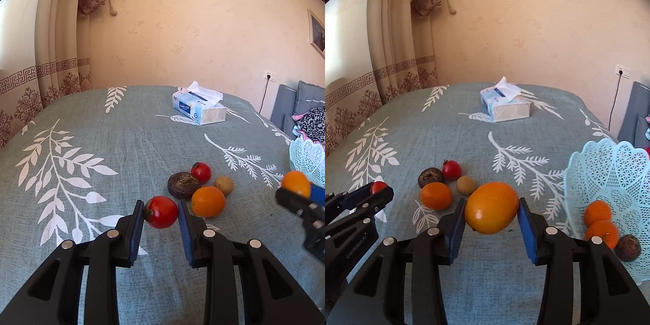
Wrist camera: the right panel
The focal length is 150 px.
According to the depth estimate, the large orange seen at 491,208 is 98 mm from the camera.
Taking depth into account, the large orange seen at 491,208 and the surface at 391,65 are 783 mm apart.
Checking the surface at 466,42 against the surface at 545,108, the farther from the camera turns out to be the surface at 466,42.
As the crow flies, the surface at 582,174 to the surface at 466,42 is 1124 mm.
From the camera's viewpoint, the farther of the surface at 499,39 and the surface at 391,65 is the surface at 499,39.
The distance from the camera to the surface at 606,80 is 845 mm.
